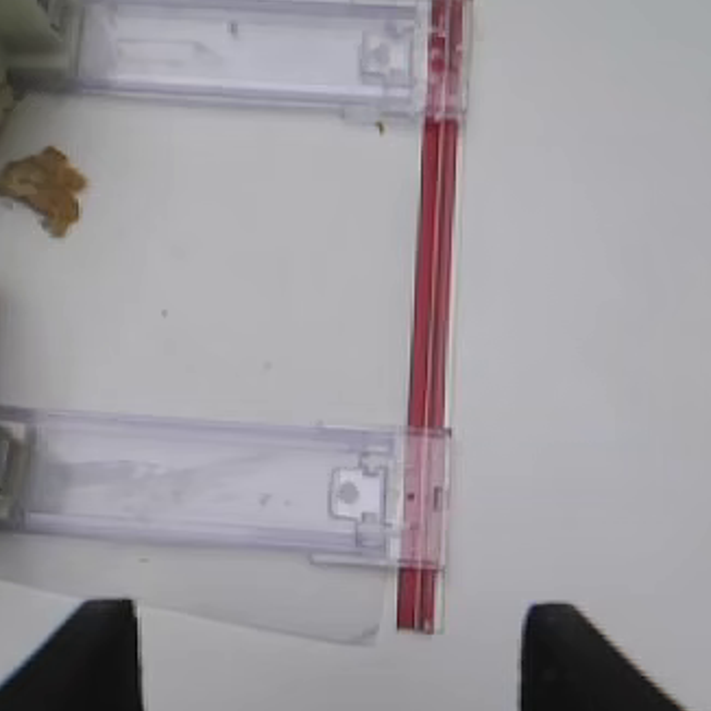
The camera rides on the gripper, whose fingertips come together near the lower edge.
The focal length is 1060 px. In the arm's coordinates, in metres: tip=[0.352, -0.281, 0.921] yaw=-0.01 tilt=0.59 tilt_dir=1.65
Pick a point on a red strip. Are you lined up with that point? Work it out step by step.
Red strip: at (417, 598)
Spot straight below the gripper: (361, 648)
Error right in the picture ~ 0.015 m
Error up in the picture ~ 0.012 m
Picture right, in the arm's axes = (cos(yaw), sin(yaw)) = (cos(-0.01), sin(-0.01)) = (1.000, -0.010)
Picture up, in the arm's axes = (-sin(yaw), cos(yaw)) = (0.010, 1.000)
Move = error right * picture right + error up * picture up = 0.015 * (1.000, -0.010) + 0.012 * (0.010, 1.000) = (0.015, 0.012) m
Target = tip + move = (0.352, -0.281) + (0.015, 0.012) = (0.367, -0.269) m
Length of the move = sqrt(0.015**2 + 0.012**2) = 0.019 m
Lined up (within 0.02 m)? 0.019 < 0.02, so yes
